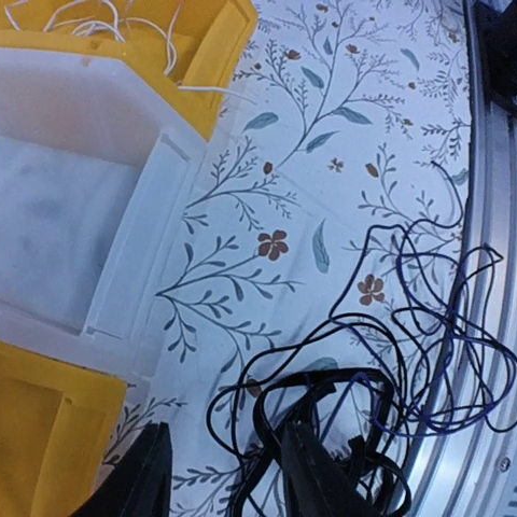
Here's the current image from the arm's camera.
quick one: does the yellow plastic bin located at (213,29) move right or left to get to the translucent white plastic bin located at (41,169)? Left
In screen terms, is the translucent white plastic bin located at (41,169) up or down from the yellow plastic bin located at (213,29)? Down
